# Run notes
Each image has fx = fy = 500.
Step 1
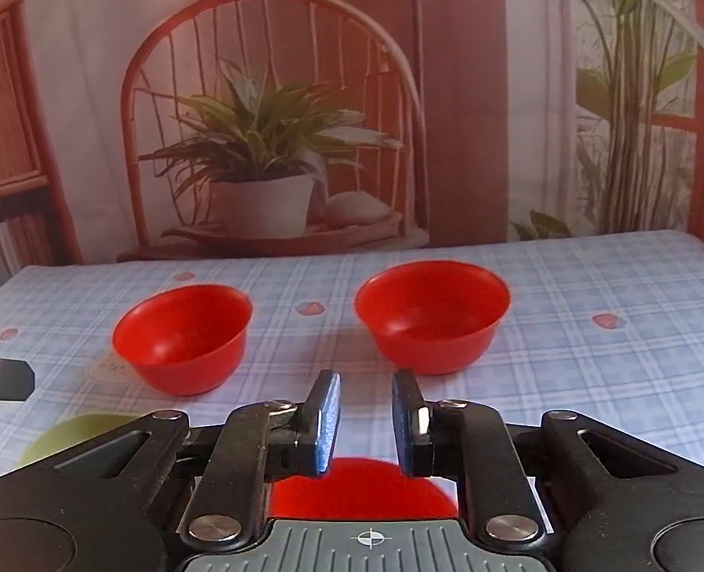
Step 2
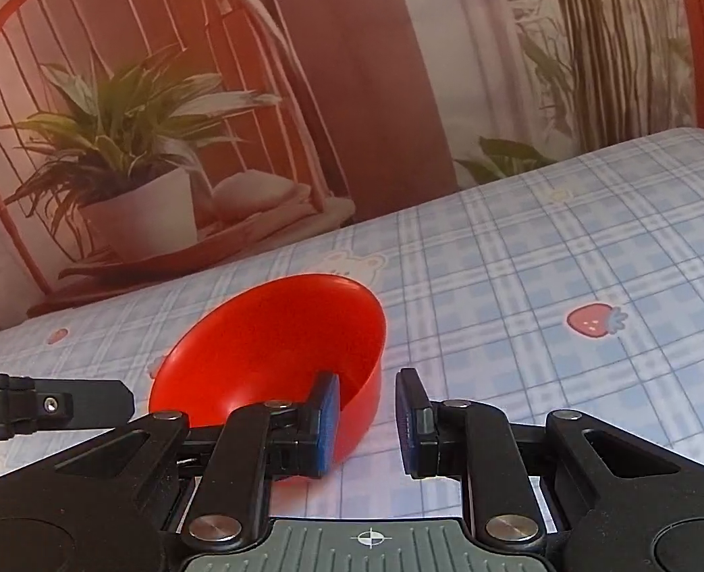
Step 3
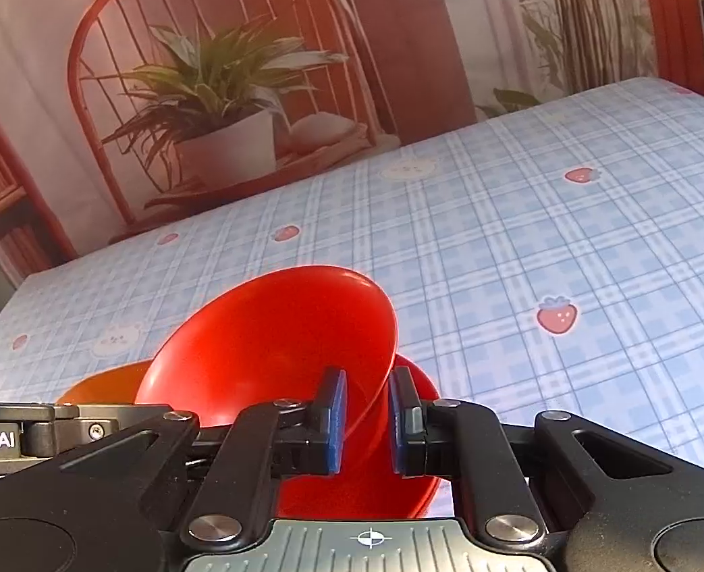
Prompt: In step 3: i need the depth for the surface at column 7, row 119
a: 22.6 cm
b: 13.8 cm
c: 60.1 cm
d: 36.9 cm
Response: c

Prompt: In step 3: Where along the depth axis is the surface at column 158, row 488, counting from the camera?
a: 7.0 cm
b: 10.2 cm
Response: a

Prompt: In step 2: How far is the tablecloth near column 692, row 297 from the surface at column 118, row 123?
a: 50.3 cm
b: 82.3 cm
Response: a

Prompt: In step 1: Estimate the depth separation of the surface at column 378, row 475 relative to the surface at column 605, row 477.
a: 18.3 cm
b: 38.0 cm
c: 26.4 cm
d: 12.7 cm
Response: a

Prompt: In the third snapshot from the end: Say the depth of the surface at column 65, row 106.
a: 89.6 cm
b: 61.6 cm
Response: b

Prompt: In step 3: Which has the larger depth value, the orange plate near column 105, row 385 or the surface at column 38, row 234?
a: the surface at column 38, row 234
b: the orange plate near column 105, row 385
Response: a

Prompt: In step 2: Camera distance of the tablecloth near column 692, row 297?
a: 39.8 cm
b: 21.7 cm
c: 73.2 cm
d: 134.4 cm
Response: b

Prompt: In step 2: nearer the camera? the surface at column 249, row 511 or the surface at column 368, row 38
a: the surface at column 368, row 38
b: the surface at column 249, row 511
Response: b

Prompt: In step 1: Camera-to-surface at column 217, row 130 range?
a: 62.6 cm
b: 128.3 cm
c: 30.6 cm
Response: a

